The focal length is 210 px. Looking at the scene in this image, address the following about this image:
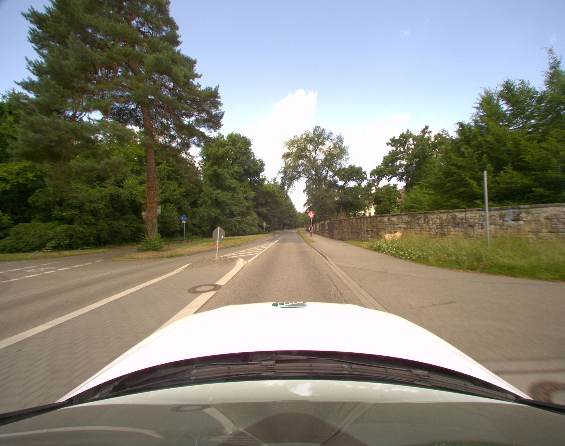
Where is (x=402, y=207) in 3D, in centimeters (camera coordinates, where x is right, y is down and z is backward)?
(2362, -281, -4288)

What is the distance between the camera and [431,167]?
18.6 metres

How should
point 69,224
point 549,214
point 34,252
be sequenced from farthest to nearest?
point 69,224 > point 34,252 > point 549,214

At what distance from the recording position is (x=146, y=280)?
6.46 m

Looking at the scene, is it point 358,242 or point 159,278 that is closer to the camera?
point 159,278

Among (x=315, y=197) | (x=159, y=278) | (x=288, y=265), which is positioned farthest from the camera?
(x=315, y=197)

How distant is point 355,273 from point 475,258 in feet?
11.6

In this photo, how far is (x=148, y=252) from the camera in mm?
14906

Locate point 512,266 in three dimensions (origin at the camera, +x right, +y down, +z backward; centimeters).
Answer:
(577, 114, -538)

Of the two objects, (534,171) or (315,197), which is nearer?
(534,171)

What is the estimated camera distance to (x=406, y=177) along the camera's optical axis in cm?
5126

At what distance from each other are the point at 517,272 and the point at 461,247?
1.72m

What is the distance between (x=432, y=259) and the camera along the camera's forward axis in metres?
6.93

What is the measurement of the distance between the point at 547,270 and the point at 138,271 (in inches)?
488

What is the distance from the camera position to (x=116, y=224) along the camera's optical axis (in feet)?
69.2

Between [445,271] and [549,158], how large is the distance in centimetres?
879

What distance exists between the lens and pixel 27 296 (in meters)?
5.57

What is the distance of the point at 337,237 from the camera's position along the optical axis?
2084 centimetres

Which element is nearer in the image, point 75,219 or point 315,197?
point 75,219

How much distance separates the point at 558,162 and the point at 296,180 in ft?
134

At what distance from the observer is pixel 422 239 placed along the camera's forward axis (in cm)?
930

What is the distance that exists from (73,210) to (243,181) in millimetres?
26690

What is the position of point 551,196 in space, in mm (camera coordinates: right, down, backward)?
(12330, -1177, -9837)
